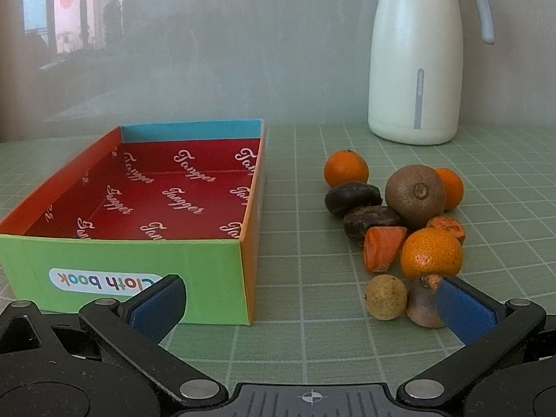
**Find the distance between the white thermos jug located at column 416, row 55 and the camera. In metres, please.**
0.447 m

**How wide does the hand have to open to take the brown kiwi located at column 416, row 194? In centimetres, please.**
4.5 cm

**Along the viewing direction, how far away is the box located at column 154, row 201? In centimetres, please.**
34.2 cm

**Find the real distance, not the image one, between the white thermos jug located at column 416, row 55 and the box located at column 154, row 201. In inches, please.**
13.6 in

